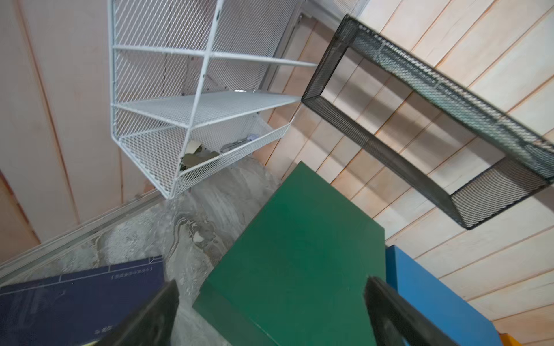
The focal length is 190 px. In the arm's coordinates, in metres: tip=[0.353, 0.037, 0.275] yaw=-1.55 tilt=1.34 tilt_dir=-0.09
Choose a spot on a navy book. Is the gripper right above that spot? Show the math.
Navy book: pixel (62, 310)
Spot straight below the gripper: (205, 345)
Offset right in the picture ≈ -0.155 m
Offset up in the picture ≈ 0.037 m
Picture right, in the arm's axes = (cos(yaw), sin(yaw)) = (cos(-1.55), sin(-1.55)) = (0.021, -1.000)
Picture up, in the arm's axes = (-sin(yaw), cos(yaw)) = (1.000, 0.021)
Move = offset right × picture right + offset up × picture up = -0.155 × (0.021, -1.000) + 0.037 × (1.000, 0.021) = (0.034, 0.156) m
Target = tip + move = (0.353, 0.037) + (0.034, 0.156) = (0.387, 0.193) m
Distance to move = √(0.034² + 0.156²) = 0.160 m
Lined up (within 0.02 m)? 0.160 ≥ 0.02, so no
